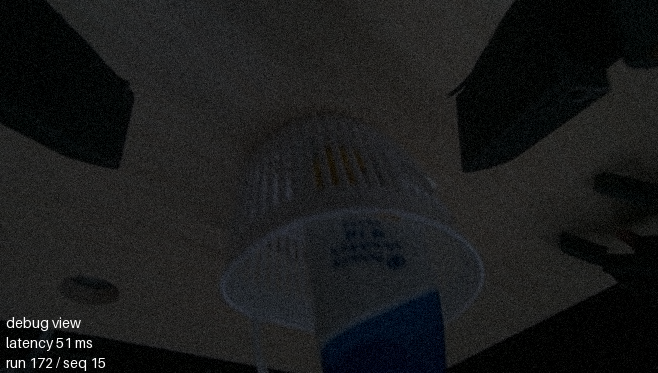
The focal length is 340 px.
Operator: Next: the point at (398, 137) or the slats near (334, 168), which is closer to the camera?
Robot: slats near (334, 168)
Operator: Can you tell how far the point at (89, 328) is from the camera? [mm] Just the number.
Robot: 359
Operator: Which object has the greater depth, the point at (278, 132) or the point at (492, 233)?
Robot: point at (492, 233)
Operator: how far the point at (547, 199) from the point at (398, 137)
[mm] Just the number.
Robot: 183
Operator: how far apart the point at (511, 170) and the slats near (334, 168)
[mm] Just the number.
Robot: 188
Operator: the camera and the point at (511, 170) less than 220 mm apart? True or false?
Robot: false
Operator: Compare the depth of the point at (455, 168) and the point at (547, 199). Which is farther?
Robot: point at (547, 199)
